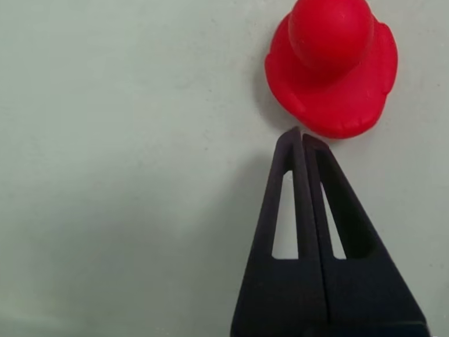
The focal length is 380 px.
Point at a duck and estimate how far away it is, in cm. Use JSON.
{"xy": [331, 58], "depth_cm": 11.0}
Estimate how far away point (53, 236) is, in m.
0.16
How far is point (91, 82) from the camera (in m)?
0.15
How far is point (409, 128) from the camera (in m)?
0.15
